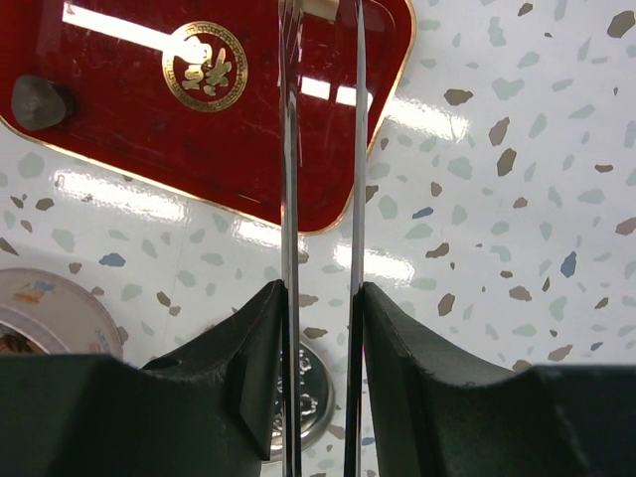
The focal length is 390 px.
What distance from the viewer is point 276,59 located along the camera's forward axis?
25.7 centimetres

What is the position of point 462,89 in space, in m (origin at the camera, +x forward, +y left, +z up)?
(0.268, -0.094, 0.107)

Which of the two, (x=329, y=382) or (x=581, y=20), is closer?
(x=581, y=20)

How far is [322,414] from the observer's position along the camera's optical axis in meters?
0.340

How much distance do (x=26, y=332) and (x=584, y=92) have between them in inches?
15.89

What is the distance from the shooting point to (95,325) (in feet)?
0.958

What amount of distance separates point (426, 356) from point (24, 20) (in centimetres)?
30.8

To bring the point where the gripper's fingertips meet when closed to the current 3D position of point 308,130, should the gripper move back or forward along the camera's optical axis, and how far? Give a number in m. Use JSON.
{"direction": "forward", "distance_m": 0.122}

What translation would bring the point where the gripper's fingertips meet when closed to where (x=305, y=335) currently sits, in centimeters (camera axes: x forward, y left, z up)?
(17.2, 1.5, -5.7)

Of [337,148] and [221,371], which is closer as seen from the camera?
[221,371]

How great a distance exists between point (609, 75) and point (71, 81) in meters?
0.366

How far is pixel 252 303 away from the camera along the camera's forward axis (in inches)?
4.63

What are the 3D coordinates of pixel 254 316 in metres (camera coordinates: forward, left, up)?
(0.105, 0.019, -0.019)

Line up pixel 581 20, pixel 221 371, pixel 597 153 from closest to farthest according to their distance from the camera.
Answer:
pixel 221 371, pixel 581 20, pixel 597 153

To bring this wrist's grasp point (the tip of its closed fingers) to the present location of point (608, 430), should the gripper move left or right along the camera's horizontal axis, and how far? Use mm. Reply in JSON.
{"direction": "right", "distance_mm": 23}

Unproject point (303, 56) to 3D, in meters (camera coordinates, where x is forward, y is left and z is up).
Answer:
(0.257, 0.015, 0.125)

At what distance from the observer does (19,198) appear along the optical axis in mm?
280

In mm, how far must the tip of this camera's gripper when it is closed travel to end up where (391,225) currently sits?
158

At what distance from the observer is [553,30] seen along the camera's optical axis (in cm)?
25.8

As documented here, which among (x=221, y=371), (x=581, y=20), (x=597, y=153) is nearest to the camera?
(x=221, y=371)

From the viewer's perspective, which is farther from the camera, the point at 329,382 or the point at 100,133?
the point at 329,382

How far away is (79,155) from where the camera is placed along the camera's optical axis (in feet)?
0.828

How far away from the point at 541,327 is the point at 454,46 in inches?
9.23

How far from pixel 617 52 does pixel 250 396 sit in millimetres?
325

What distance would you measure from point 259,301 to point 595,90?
287 mm

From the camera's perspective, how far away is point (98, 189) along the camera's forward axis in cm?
28.0

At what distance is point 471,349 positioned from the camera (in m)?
0.332
